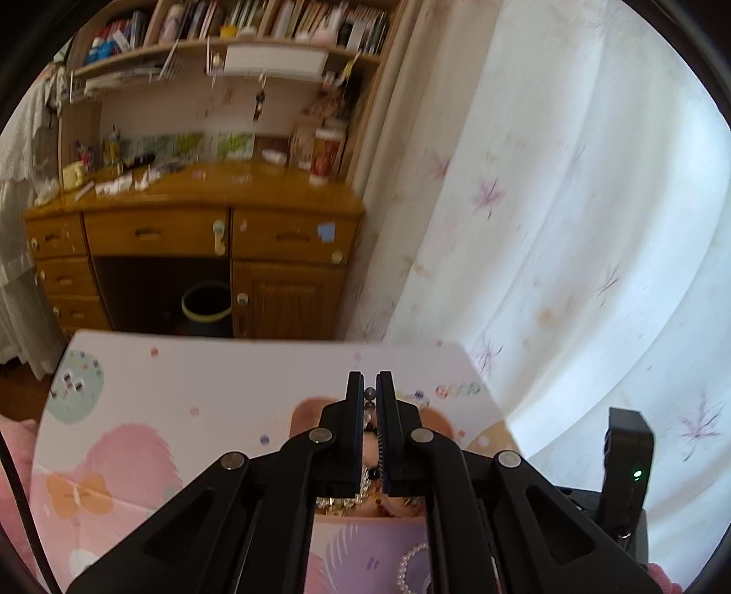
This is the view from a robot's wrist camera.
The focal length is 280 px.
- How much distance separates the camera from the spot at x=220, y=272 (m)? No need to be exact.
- 1.04 metres
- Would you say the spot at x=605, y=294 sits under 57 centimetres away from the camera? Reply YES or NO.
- YES
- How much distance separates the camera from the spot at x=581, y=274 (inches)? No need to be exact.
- 10 inches
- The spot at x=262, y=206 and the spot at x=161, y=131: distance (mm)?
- 780 millimetres
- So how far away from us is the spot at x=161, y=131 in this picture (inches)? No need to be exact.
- 30 inches
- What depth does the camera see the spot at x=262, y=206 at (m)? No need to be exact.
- 0.63 metres
